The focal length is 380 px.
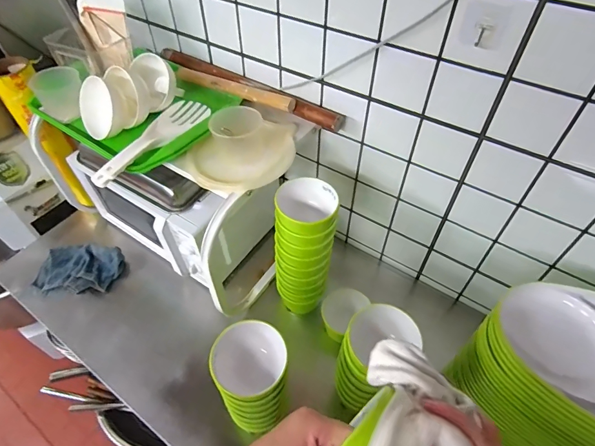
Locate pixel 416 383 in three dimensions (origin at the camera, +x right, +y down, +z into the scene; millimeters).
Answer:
(110, 149, 355)

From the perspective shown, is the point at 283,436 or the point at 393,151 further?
the point at 393,151

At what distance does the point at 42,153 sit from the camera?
37.16 inches

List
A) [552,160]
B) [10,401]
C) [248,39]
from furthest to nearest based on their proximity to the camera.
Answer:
[10,401]
[248,39]
[552,160]

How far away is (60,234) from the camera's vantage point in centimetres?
106.6

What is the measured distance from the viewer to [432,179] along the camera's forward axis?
2.437 feet

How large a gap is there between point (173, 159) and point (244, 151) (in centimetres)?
13.4

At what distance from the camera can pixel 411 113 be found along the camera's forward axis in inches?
26.65

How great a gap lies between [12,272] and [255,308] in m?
0.667

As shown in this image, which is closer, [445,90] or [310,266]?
[445,90]

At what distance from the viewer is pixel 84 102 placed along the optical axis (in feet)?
2.392

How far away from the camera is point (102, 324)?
890 mm

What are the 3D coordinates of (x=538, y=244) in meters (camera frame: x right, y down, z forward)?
(0.442, 0.039, 0.703)

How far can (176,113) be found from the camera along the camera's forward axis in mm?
768

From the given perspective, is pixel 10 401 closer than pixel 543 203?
No

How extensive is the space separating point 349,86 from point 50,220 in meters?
0.980

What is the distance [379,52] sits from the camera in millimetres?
627

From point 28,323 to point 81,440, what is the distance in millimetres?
504

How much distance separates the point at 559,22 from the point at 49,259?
1174 millimetres

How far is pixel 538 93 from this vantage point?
544 mm

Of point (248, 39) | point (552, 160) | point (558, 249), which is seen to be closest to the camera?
point (552, 160)

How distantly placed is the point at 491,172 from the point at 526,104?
133 mm

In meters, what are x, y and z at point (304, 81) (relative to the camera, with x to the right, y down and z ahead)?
(0.013, -0.285, 0.759)
